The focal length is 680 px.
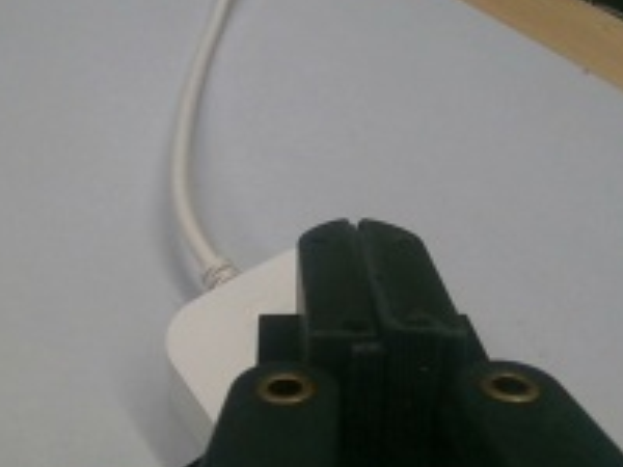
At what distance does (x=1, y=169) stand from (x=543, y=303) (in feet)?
0.750

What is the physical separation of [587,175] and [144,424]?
223 mm

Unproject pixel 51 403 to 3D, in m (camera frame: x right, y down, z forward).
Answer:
(-0.085, 0.055, 0.216)

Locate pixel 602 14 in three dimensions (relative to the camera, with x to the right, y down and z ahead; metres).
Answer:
(0.189, -0.143, 0.448)

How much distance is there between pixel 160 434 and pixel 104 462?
0.019 m

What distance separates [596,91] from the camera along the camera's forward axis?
35.8 cm

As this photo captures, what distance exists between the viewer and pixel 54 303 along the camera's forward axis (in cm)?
24.1

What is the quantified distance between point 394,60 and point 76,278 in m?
0.205

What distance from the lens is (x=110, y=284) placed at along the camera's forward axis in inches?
9.82

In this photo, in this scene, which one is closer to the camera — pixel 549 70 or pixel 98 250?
pixel 98 250

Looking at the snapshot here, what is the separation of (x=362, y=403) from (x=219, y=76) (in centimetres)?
28.7

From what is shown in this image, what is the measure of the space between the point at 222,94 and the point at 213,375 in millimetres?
176

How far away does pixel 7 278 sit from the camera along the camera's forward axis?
0.809 ft

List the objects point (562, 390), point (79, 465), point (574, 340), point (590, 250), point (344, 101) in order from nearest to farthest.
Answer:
point (562, 390) < point (79, 465) < point (574, 340) < point (590, 250) < point (344, 101)

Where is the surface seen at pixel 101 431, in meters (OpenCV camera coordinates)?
(-0.067, 0.063, 0.211)

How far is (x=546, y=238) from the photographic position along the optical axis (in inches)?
11.22

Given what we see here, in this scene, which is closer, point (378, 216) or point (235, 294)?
point (235, 294)

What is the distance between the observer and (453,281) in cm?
26.5

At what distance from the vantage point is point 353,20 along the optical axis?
387 millimetres

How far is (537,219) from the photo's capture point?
29.2cm

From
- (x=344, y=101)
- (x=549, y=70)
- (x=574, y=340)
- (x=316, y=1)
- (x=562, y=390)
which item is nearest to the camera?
(x=562, y=390)

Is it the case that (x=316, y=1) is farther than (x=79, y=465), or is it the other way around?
(x=316, y=1)

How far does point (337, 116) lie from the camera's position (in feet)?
1.075
